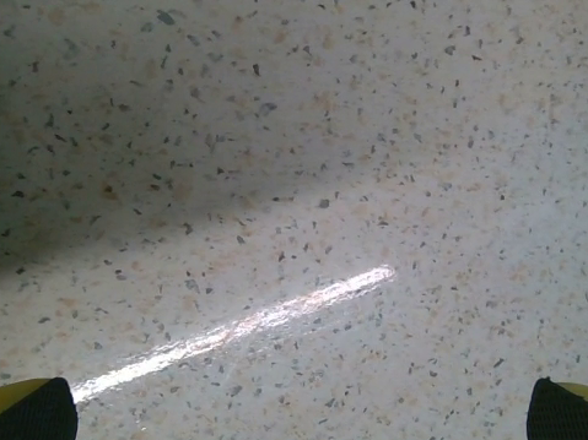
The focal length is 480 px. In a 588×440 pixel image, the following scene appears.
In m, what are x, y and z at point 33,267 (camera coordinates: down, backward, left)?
(0.014, -0.133, 0.073)

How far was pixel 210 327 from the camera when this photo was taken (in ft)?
0.508

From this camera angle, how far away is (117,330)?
144 mm

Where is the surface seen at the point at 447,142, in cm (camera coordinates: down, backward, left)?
(-2.8, -17.5, -5.6)

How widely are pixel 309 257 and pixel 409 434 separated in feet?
0.296

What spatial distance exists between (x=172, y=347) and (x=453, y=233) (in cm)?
11.1

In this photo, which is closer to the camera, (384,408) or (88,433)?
(88,433)

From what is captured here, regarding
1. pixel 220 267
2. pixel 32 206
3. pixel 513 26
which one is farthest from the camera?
pixel 513 26

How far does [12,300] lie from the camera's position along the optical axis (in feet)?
0.436

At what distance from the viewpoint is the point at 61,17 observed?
0.414 feet

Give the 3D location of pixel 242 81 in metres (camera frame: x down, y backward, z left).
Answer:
(-0.042, -0.145, 0.016)

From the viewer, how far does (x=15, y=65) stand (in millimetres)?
124

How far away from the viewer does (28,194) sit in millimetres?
130

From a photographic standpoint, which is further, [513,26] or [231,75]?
[513,26]

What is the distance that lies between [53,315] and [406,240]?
0.392 ft

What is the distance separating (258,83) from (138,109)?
0.037 meters

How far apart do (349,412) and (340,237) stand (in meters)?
0.069

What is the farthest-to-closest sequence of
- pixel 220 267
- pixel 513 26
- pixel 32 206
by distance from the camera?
pixel 513 26 → pixel 220 267 → pixel 32 206

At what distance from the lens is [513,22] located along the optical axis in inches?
6.94

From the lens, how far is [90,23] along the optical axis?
12.9 centimetres

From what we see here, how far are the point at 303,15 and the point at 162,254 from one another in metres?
0.086

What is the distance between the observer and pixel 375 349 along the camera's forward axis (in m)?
0.179

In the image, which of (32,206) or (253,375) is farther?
(253,375)
